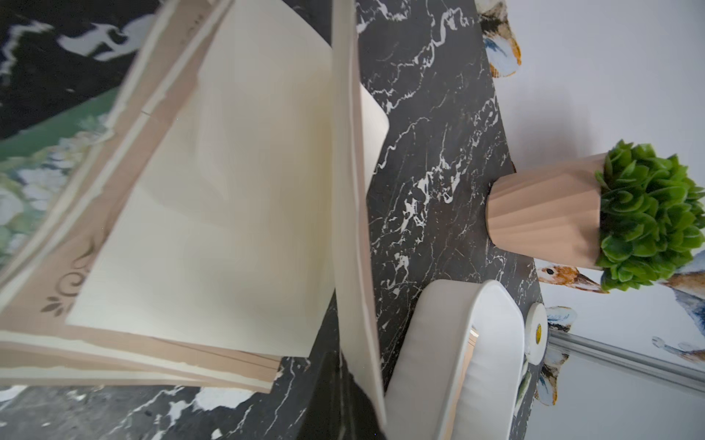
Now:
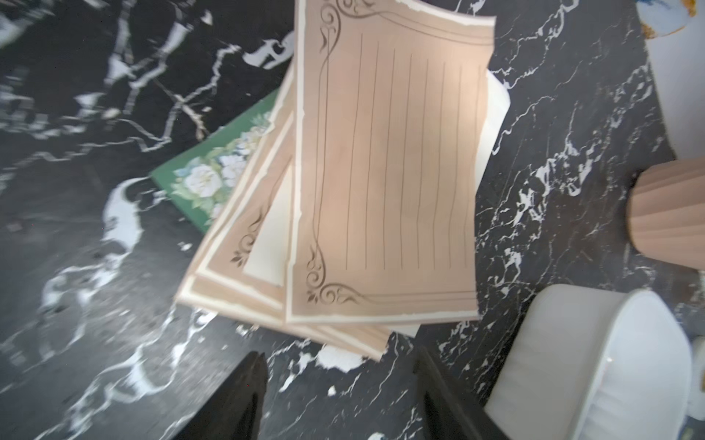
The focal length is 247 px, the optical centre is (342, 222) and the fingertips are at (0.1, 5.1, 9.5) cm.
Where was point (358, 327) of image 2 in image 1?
[239, 362]
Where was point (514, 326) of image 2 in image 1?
[405, 322]
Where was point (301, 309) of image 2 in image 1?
[163, 354]
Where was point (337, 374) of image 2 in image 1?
[223, 413]
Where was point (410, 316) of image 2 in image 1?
[302, 332]
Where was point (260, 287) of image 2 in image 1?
[96, 338]
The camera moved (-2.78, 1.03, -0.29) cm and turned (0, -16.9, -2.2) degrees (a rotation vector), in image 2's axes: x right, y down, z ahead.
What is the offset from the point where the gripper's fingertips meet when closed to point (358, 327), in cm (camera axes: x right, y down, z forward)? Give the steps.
In image 1: (239, 362)
Lens distortion: small
Without the rotation = (239, 362) rotated by (0, 16.9, 2.2) degrees = (312, 349)
Disparity in x = 312 - 358 = -46 px
Pixels from centre = 312 - 342 = -30 px
Depth = (focal length * move right - pixels from centre * move ahead) / disparity = (247 * (-2.78) - (-30) * (-0.29)) / (-46) = (-686.66 - 8.7) / (-46) = -695.36 / (-46) = 15.1 cm
Right of the camera ~ 1.0 cm
Down from the camera ~ 6.0 cm
Offset = (right, down, depth) - fingertips = (1.0, 6.0, 15.1) - (0.1, 5.1, 9.5) = (0.9, 0.9, 5.6) cm
Between the fingers? no
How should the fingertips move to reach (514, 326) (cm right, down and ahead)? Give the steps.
In image 1: (405, 322)
Lens distortion: small
Without the rotation = (405, 322) rotated by (0, 16.9, 2.2) degrees = (487, 339)
Disparity in x = 487 - 514 = -27 px
Pixels from centre = 487 - 342 = 145 px
Depth = (focal length * move right - pixels from centre * move ahead) / disparity = (247 * (-2.78) - 145 * (-0.29)) / (-27) = (-686.66 - (-42.05)) / (-27) = -644.61 / (-27) = 23.9 cm
Right of the camera ~ 16.7 cm
Down from the camera ~ 9.4 cm
Offset = (right, down, depth) - fingertips = (16.7, 9.4, 23.9) - (0.1, 5.1, 9.5) = (16.6, 4.3, 14.4) cm
Between the fingers? no
